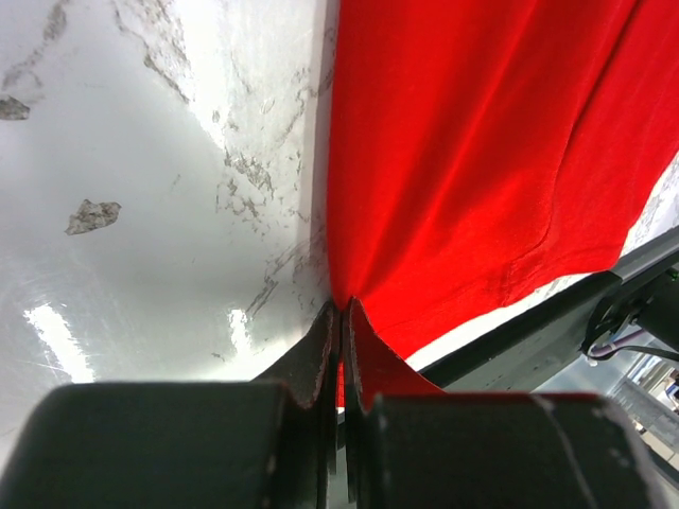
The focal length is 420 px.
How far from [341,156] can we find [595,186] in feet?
0.572

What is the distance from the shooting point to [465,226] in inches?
6.46

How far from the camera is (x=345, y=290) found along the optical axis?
144 mm

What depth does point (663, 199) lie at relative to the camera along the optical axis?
0.305 m

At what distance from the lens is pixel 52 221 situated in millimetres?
83

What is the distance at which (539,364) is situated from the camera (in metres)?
0.365

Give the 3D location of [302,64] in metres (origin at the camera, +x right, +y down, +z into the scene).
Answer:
(-0.010, -0.043, 0.093)

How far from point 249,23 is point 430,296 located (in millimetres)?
134

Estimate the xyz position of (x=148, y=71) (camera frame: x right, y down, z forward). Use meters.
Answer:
(-0.037, -0.035, 0.077)

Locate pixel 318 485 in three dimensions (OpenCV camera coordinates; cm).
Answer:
(-0.5, 3.9, 7.0)

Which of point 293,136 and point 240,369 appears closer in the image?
point 293,136

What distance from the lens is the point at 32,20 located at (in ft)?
0.212

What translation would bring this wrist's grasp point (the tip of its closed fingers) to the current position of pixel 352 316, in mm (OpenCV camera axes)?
(4, -1, -29)

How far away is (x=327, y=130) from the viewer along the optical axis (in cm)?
10.7

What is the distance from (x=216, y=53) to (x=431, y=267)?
116 mm

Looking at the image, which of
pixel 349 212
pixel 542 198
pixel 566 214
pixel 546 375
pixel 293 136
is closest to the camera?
pixel 293 136

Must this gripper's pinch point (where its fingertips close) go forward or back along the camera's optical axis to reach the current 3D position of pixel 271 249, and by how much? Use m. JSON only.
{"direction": "back", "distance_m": 0.029}

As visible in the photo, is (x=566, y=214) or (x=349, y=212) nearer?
(x=349, y=212)

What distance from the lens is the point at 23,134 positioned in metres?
0.072

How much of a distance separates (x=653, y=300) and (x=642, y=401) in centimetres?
54.8

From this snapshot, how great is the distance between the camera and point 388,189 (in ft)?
0.417

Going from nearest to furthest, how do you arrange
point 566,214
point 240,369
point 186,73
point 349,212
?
point 186,73 → point 349,212 → point 240,369 → point 566,214

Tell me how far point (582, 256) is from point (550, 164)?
0.408 ft

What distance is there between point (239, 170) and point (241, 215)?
1.3 cm

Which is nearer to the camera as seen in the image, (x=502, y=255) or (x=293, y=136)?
(x=293, y=136)

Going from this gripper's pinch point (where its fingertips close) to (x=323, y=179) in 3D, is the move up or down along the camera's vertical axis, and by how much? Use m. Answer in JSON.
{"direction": "up", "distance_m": 0.040}

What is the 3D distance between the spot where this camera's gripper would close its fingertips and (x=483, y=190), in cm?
7.0
